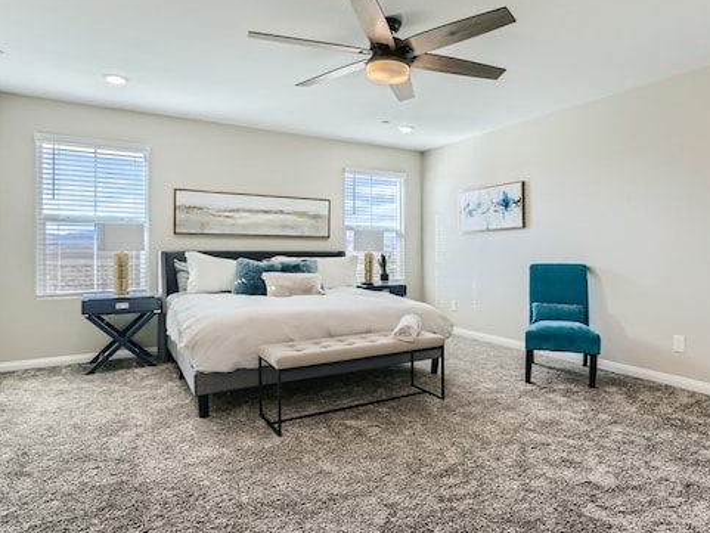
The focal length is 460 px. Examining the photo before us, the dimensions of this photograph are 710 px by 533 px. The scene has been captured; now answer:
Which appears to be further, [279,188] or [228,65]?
[279,188]

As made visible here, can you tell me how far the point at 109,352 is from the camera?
461 centimetres

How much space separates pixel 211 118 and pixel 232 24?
2.33m

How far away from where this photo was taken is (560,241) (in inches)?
179

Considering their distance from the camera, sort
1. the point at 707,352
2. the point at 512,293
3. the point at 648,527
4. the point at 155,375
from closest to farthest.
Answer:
the point at 648,527, the point at 707,352, the point at 155,375, the point at 512,293

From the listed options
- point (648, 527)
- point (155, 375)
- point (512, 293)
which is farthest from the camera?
point (512, 293)

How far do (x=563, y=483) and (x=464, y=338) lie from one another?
3.53 metres

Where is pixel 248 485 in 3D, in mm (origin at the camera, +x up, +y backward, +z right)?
(-1023, -2240, -488)

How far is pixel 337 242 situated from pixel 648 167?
3.63 metres

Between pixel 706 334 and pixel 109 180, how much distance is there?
5.60 meters

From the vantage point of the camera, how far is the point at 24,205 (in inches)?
182

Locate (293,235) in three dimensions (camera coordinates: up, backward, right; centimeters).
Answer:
(38, -577, -74)

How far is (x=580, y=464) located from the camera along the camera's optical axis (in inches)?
90.5

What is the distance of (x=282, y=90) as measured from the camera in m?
4.19

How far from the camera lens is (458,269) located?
593 centimetres

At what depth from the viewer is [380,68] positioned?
106 inches

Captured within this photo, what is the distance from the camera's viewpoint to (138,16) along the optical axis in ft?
9.71

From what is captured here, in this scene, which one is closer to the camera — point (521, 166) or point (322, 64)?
point (322, 64)

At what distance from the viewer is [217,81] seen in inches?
158

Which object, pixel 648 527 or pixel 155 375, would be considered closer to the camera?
pixel 648 527

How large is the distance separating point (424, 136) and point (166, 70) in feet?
9.92

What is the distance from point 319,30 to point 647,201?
9.86 feet

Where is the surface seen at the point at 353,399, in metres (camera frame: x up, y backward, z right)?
(-0.98, -3.44, 0.00)
